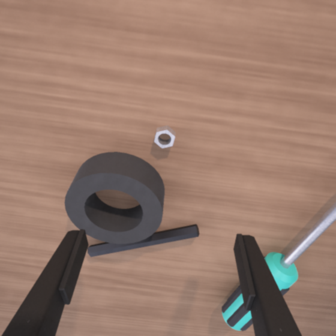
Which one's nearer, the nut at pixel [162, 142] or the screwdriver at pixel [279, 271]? The nut.
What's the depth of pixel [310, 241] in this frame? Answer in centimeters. About 16.6 cm.
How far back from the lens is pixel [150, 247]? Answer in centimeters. About 20.1 cm.
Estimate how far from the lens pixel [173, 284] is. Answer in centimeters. About 22.6 cm.
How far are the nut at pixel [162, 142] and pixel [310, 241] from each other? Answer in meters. About 0.104 m.
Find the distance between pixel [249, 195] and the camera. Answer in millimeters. About 168 mm.
